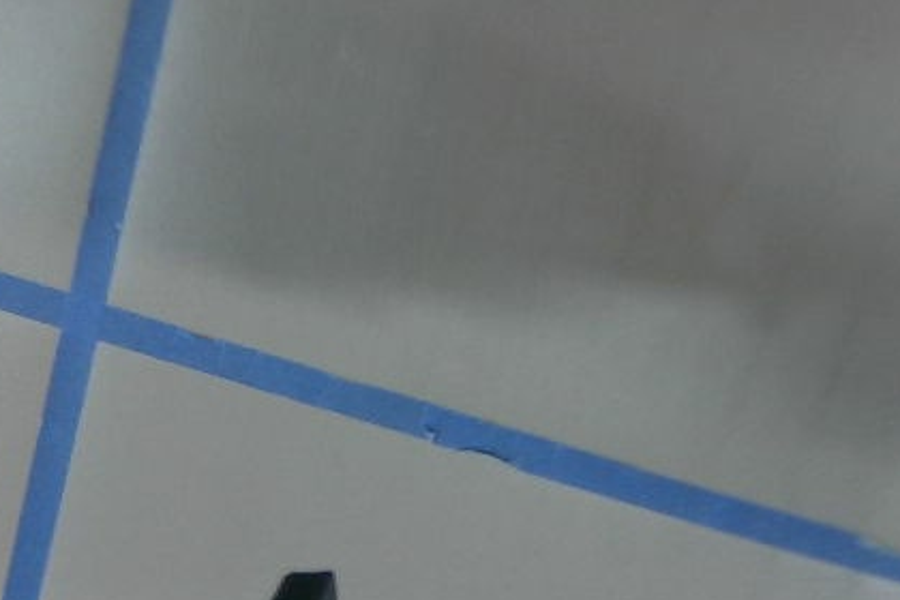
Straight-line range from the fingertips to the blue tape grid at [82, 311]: 6.8in.
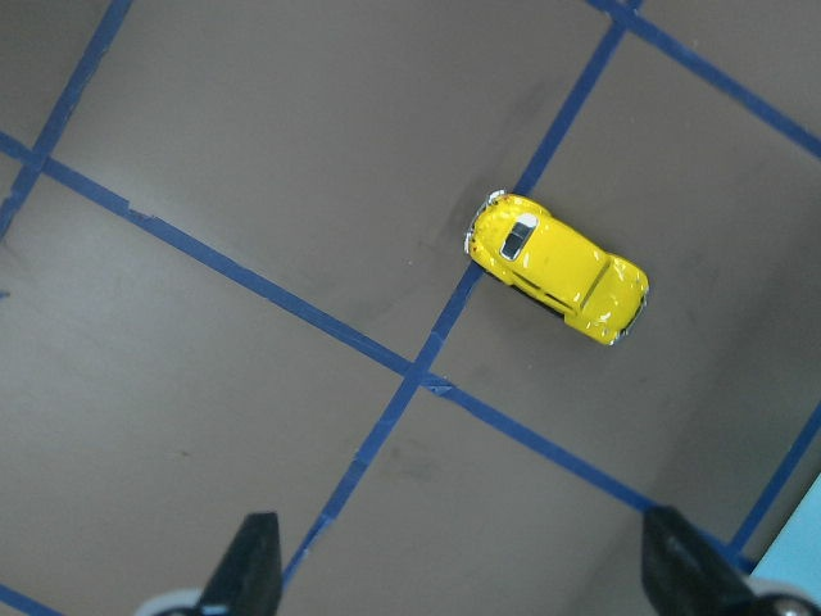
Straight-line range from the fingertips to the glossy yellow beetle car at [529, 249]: 7.5in.
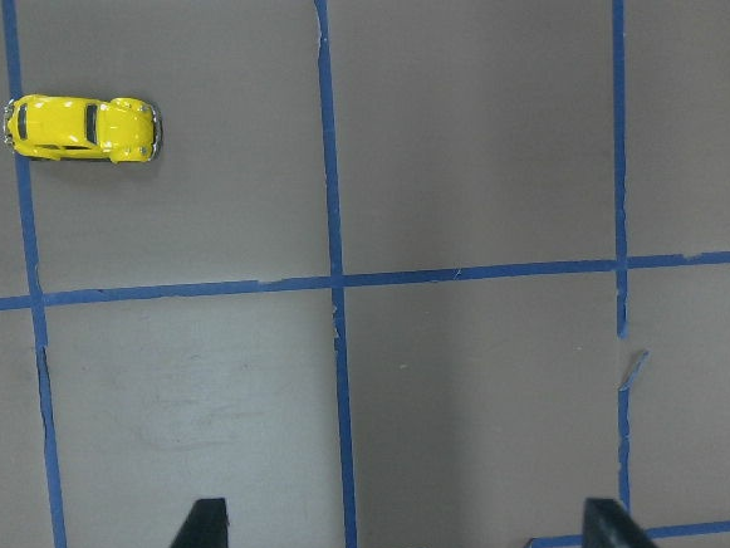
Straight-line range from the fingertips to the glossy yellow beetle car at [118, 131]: 15.0in.
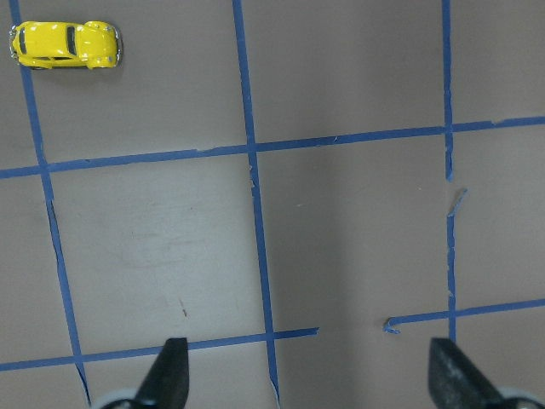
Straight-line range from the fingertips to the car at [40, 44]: 16.5in.
